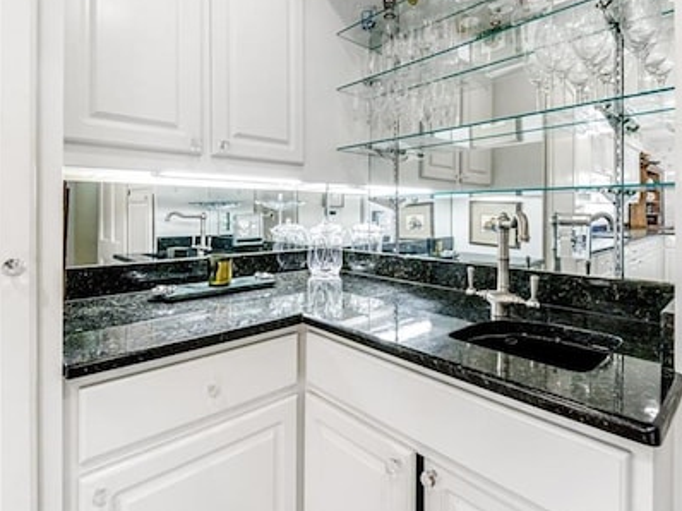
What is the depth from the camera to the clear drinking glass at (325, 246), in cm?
189.0
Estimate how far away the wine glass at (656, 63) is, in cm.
112.6
